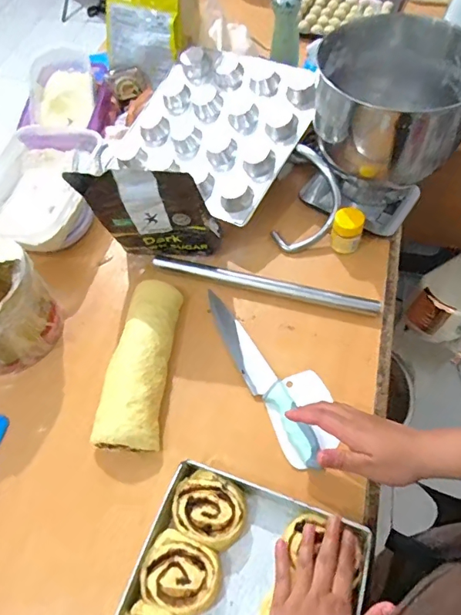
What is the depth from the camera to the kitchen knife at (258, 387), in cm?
64.1
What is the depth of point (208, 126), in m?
0.782
